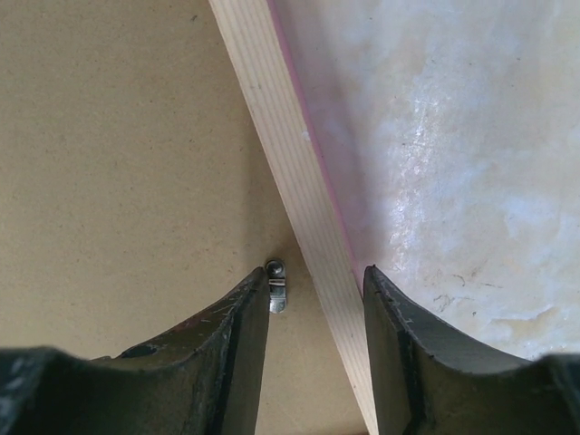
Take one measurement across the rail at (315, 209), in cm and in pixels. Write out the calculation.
True size ≈ 1.7 cm
Edge pixels: (289, 219), (332, 203)
Size in pixels = √((332 - 289)² + (219 - 203)²) = 46 px
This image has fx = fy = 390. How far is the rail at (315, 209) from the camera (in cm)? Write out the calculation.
Distance = focal length · true size / size in pixels = 390 · 1.7 / 46 = 14.4 cm
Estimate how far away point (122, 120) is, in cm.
13.6
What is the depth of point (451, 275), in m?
0.163
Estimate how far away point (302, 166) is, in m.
0.138
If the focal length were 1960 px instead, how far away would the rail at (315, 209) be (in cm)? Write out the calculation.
Distance = focal length · true size / size in pixels = 1960 · 1.7 / 46 = 72.4 cm
